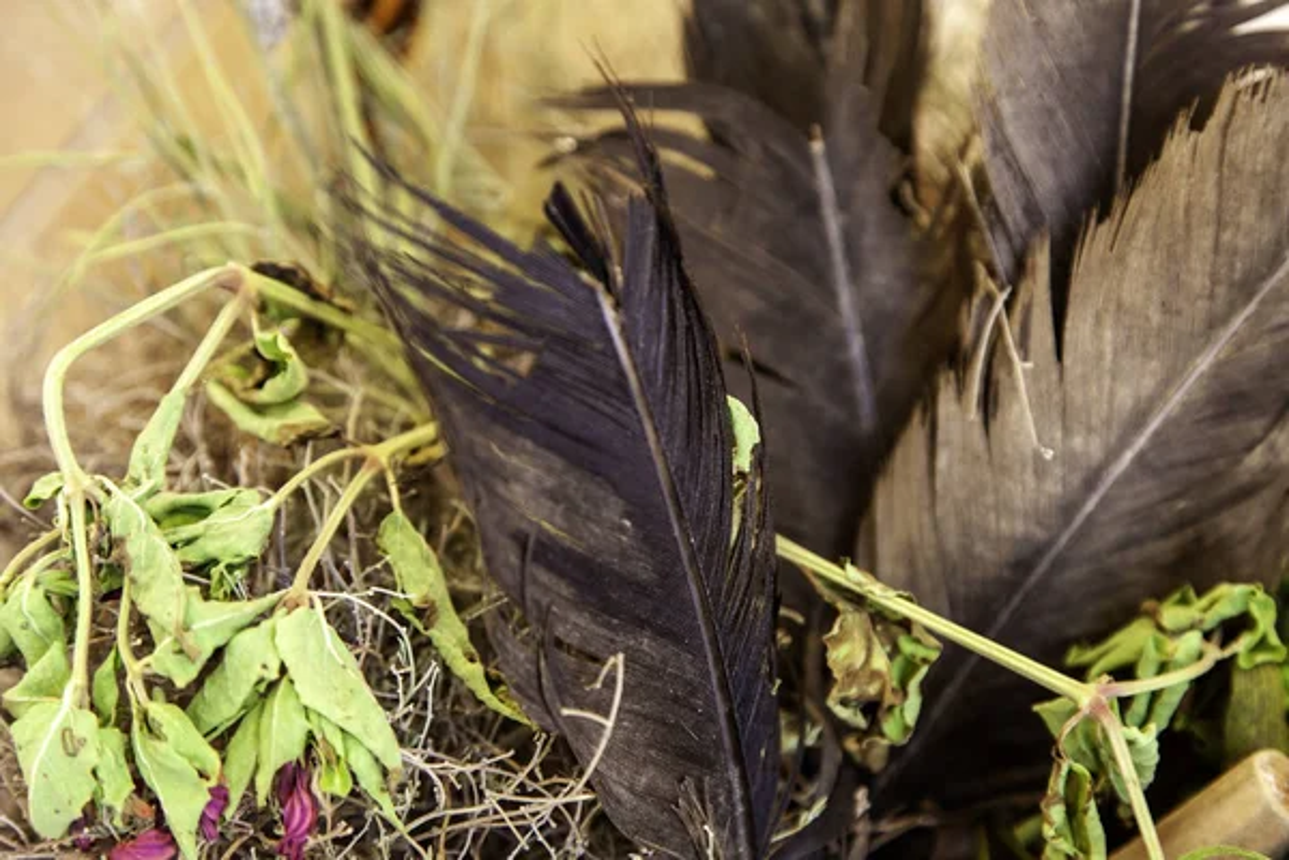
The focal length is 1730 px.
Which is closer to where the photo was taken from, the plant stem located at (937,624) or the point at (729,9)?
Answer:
plant stem located at (937,624)
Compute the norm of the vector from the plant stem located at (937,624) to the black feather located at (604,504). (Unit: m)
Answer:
0.058
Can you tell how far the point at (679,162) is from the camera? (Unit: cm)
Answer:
33.1
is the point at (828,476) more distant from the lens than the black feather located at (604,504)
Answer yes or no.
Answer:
yes
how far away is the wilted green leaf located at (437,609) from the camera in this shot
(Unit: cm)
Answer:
27.2
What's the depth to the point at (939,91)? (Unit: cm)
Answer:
33.6
